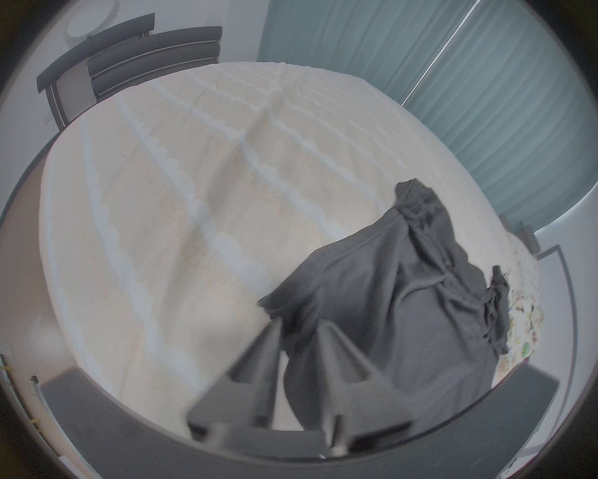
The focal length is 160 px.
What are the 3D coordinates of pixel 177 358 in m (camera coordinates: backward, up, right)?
(-0.069, -0.072, -0.072)

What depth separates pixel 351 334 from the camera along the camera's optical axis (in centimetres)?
10.0

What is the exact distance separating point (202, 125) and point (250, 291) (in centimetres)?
19.4

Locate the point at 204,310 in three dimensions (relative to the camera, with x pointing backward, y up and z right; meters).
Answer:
(-0.087, -0.044, -0.058)

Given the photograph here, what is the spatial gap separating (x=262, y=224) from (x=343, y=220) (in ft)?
0.239

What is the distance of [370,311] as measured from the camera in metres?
0.107

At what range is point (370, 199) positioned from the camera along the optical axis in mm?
172

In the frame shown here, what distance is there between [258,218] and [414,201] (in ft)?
0.588

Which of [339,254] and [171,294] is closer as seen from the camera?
[171,294]

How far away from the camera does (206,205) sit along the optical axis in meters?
0.111

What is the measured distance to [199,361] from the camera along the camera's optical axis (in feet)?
0.238

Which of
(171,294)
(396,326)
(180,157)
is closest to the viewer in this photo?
(171,294)

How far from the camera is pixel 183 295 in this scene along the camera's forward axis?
0.281ft

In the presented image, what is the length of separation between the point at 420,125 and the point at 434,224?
0.875 metres

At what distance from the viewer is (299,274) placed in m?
0.109

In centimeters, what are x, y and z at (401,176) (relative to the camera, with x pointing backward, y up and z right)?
(-22.5, 10.1, 16.7)

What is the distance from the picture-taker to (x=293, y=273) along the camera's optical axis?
111mm

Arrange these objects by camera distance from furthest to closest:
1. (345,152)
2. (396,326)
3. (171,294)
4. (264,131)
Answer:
(345,152)
(264,131)
(396,326)
(171,294)

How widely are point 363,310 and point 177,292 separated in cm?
12.8

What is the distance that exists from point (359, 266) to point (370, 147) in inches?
8.67

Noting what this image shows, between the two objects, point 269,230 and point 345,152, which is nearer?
point 269,230

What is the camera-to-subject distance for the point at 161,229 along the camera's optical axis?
9.7 cm

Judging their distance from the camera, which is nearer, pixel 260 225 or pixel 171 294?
pixel 171 294
